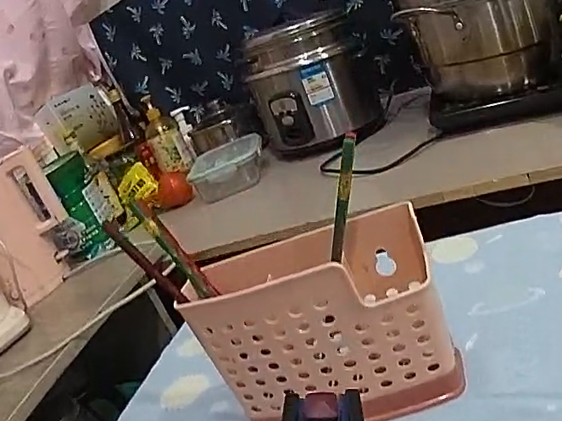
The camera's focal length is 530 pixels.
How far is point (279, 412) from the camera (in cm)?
42.2
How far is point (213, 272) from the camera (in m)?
0.426
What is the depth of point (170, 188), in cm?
103.6
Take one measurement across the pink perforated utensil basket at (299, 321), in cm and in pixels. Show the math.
Physical size ≈ 17.9 cm
Opposite edges: (217, 366), (439, 296)
Size in the image = sqrt((439 - 217)^2 + (366 - 296)^2) = 233 px
